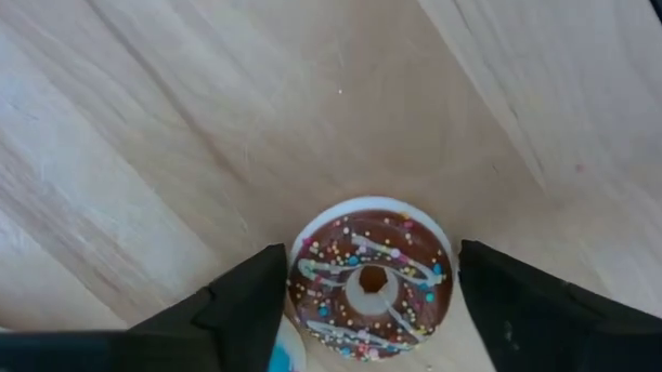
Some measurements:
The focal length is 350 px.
### From where this photo was taken, how far away is the brown sprinkled donut seen at x=370, y=277? (Unit: centimetres) Answer in JSON.
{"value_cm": 10.0}

### Tell me which of the surface at x=552, y=193 and the surface at x=69, y=291 sits nearer to the lens. Answer in JSON.
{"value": "surface at x=552, y=193"}

### Does the surface at x=8, y=42 or the surface at x=260, y=289 sit farther from the camera? Answer in JSON.
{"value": "surface at x=8, y=42"}

### How far does the surface at x=260, y=289 sit from the brown sprinkled donut seen at x=370, y=277? (Unit: centimetres) Answer in JSON.
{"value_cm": 3.4}

### What's the z-distance of the surface at x=75, y=147 from the camera? (Unit: centimetres) Answer in JSON.
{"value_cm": 10.8}

### distance from camera to the surface at x=47, y=140? (Unit: centimetres) Answer in JSON.
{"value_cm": 10.7}

### Estimate depth: the surface at x=611, y=208. (Unit: centimetres) Answer in JSON.
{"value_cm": 10.3}

